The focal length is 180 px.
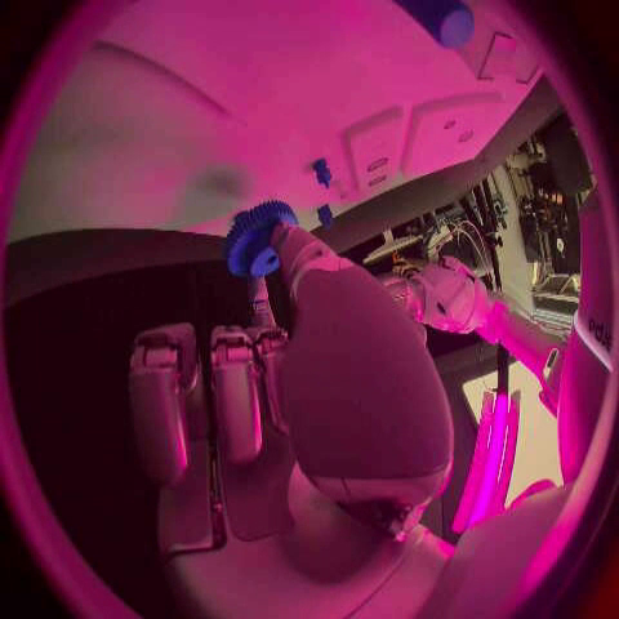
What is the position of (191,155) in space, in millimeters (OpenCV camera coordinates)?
(-70, -76, 78)

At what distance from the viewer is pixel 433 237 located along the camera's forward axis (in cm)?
113.1

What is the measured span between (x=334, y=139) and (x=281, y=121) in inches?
2.05

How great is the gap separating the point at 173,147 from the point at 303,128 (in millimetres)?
84

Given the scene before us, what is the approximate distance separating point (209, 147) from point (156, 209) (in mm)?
62

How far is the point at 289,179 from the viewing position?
14.9 cm

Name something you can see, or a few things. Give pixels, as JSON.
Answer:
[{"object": "gear", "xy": [258, 237]}]

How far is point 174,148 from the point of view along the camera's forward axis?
2.62 inches

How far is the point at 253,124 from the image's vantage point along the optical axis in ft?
0.260

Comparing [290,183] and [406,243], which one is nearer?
[290,183]

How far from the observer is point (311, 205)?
21.7 cm

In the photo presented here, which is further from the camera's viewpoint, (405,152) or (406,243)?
(406,243)

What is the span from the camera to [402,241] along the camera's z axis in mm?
1366

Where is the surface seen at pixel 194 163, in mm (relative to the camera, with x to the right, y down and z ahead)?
(-72, -76, 84)

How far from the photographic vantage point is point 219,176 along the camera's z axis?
0.106 metres

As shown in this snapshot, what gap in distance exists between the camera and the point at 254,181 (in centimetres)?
13.1
